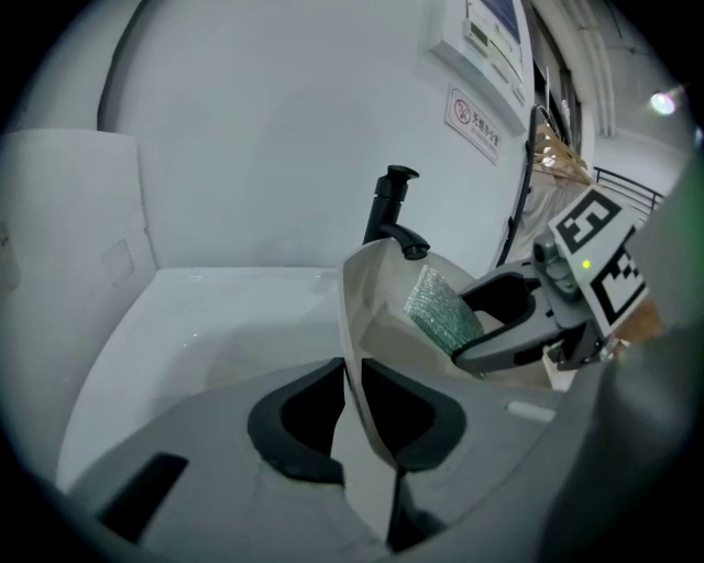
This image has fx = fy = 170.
Between the spot at pixel (479, 264) and the spot at pixel (333, 180), the nearer to the camera turns out to be the spot at pixel (333, 180).
By my estimate, the spot at pixel (315, 125) is 0.210 m from the camera.
The spot at pixel (309, 131) sits 0.212 m from the camera.
The distance from the camera to the spot at pixel (278, 283) comes out to 0.261 m.
The spot at pixel (264, 309) has a depth from the camera of 0.218 m.
Measured in 3D, the distance from the spot at pixel (309, 131) to the spot at pixel (333, 180) is 0.093 m.
The distance from the camera to the spot at pixel (301, 238) is 0.295 m.
